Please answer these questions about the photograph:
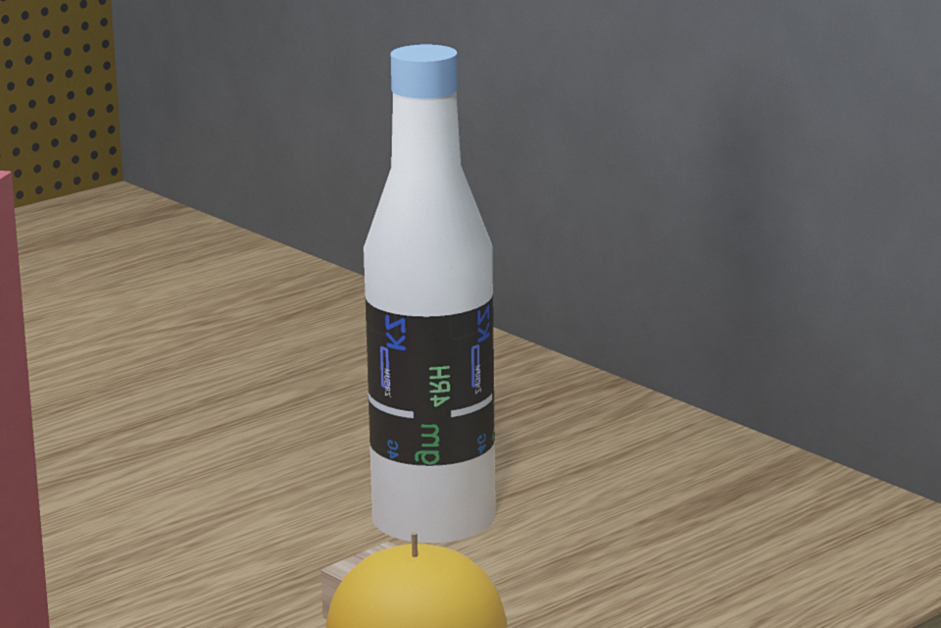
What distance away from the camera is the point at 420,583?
98.8cm

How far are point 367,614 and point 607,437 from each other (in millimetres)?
324

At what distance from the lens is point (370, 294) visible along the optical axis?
1.144 m

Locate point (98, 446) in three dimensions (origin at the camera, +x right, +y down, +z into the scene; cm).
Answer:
(-19.3, 6.9, 128.1)

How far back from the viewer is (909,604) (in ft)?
3.622

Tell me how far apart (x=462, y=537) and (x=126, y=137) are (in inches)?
24.07

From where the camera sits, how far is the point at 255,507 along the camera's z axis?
1.209 m

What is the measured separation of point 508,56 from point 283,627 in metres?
0.406

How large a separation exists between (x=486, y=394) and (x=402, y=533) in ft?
0.257

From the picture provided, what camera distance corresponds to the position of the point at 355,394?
1342mm

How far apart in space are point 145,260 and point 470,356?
0.461 m

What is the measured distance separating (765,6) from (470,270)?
21.1cm

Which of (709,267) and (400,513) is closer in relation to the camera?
(400,513)

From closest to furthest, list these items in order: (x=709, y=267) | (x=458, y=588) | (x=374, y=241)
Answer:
(x=458, y=588)
(x=374, y=241)
(x=709, y=267)

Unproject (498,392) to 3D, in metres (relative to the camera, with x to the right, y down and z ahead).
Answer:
(0.015, 0.043, 1.342)

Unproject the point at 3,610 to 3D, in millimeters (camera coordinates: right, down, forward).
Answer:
(-194, 123, 1021)

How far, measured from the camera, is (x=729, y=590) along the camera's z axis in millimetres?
1120

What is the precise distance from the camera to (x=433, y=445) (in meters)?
1.152

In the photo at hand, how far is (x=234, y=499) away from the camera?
1.218 m

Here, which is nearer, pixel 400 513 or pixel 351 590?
pixel 351 590

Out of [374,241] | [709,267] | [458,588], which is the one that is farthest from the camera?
[709,267]

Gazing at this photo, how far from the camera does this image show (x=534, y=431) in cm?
129.2
